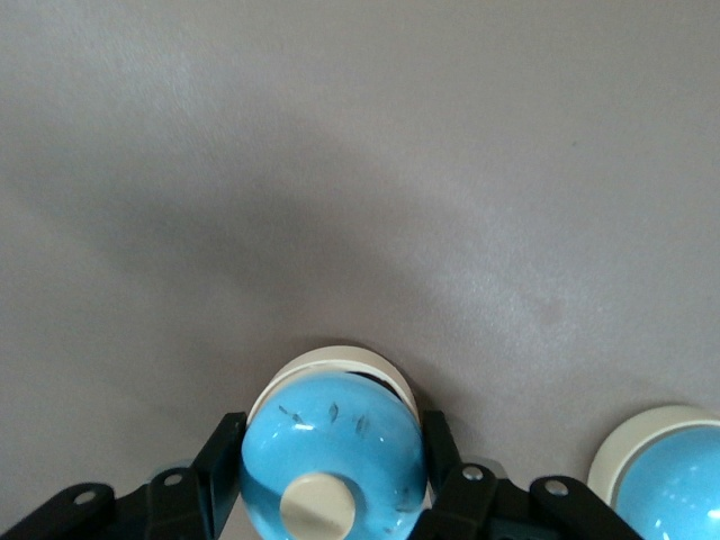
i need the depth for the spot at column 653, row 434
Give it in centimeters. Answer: About 14.4 centimeters.
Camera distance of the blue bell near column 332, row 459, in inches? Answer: It's about 4.6 inches away.
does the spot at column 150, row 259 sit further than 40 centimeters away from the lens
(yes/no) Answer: No.
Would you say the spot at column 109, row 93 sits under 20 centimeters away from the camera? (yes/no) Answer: Yes.
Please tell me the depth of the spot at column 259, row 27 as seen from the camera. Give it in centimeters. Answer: 15.3 centimeters, roughly.
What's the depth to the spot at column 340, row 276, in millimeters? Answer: It's about 156 millimeters away.
